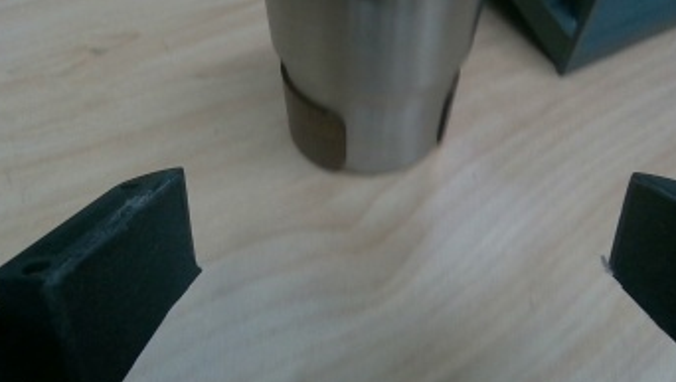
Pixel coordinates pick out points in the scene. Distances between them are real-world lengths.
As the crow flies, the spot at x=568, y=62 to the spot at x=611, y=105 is 29mm.
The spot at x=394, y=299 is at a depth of 142mm.
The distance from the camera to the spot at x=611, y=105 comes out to 192mm.
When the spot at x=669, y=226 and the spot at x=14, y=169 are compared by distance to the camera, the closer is the spot at x=669, y=226.
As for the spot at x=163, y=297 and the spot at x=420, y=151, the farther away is the spot at x=420, y=151.
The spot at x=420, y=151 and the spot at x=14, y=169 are 163mm apart.
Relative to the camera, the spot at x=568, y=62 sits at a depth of 198mm.
